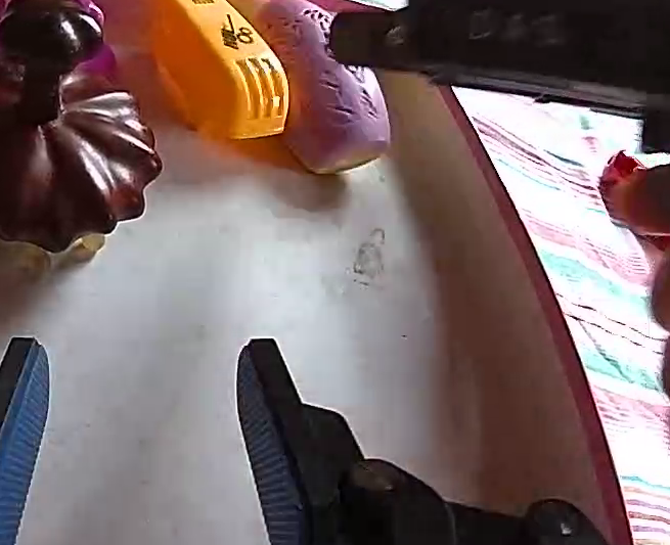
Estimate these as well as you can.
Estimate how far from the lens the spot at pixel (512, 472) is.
That's 18.8 cm.

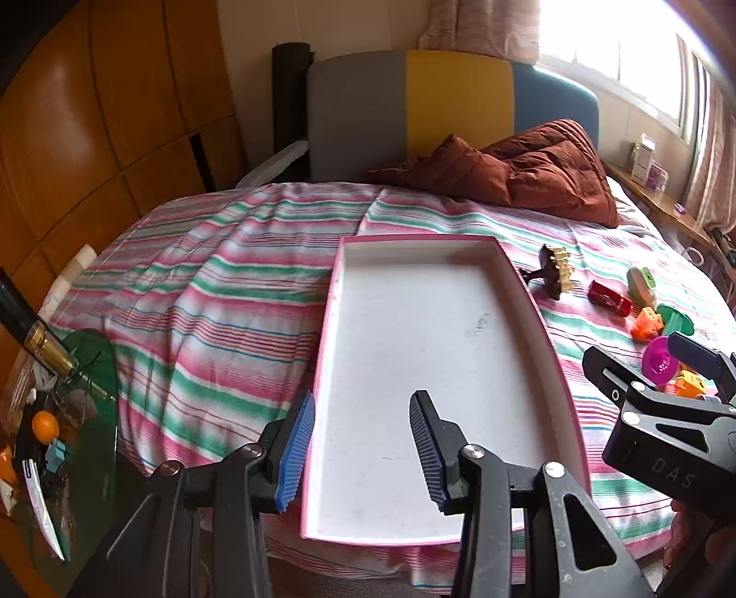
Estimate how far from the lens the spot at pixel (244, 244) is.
That's 39.6 cm.

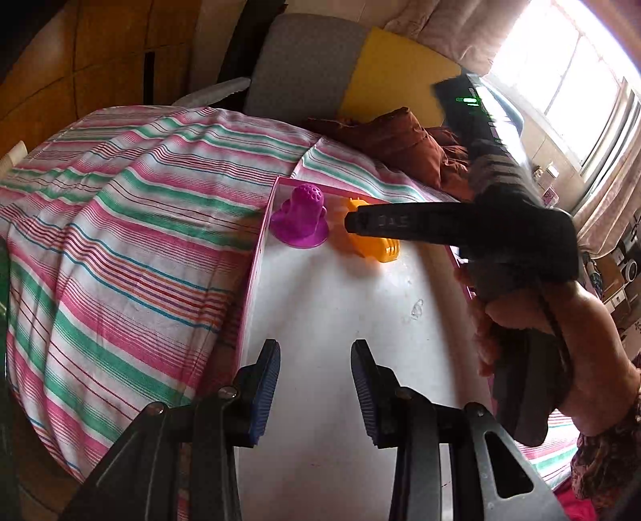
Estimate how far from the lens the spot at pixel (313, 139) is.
That's 36.8 cm.

